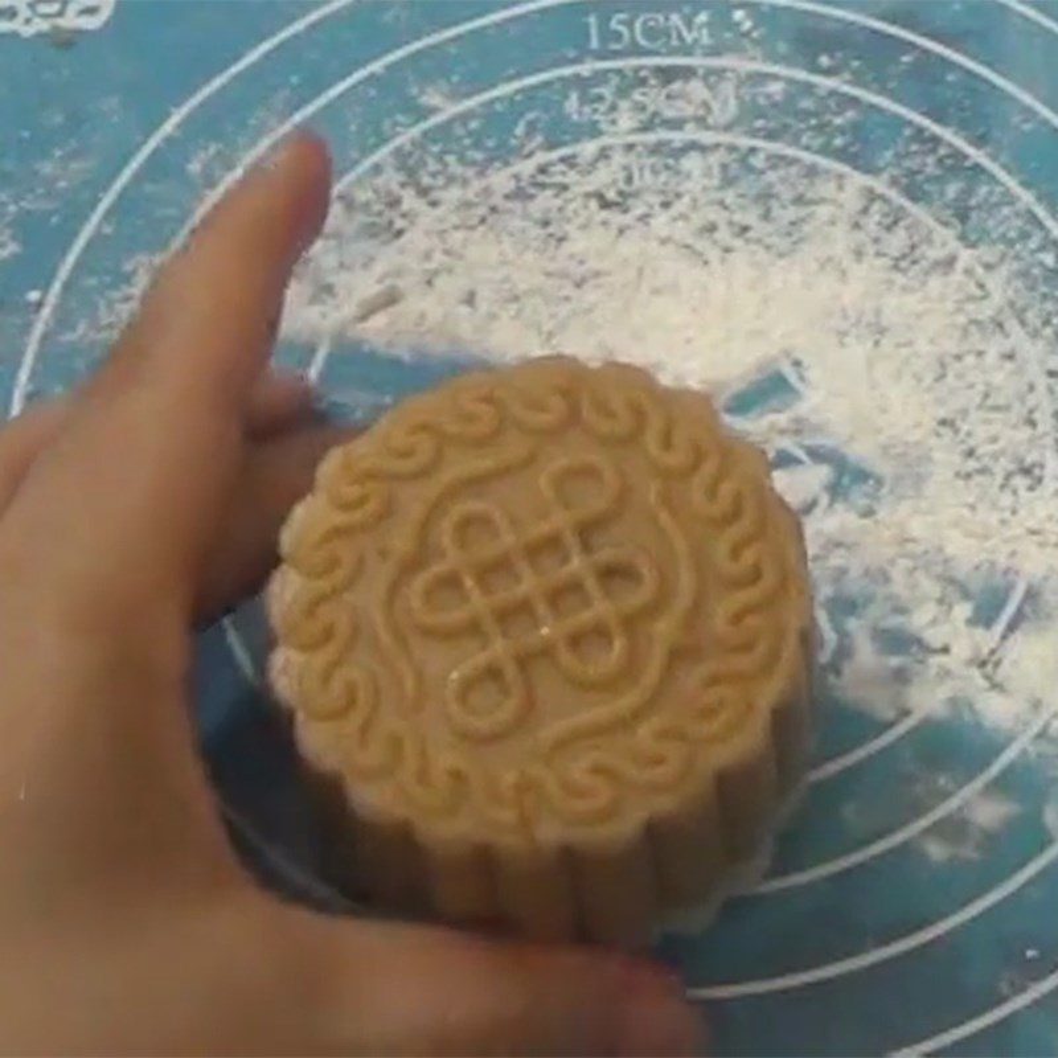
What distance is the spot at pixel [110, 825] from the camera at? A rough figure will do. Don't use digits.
Thirty-nine centimetres
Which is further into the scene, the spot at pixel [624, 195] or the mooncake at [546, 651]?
The spot at pixel [624, 195]
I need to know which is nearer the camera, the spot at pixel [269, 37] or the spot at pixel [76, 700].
The spot at pixel [76, 700]
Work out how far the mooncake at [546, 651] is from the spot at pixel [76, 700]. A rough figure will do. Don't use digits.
Five centimetres
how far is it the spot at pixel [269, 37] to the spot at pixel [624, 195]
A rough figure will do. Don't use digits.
Six centimetres
